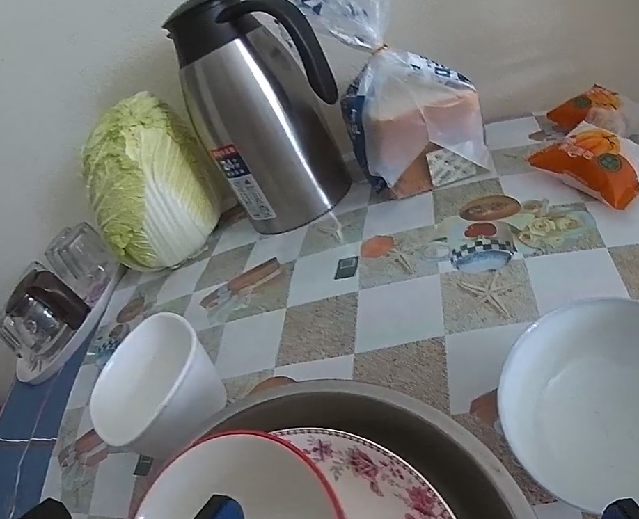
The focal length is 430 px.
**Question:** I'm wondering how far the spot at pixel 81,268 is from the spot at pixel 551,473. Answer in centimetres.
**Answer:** 67

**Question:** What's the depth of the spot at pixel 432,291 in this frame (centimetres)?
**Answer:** 31

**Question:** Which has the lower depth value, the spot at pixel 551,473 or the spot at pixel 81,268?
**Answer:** spot at pixel 551,473

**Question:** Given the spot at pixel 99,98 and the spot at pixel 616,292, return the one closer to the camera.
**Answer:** spot at pixel 616,292

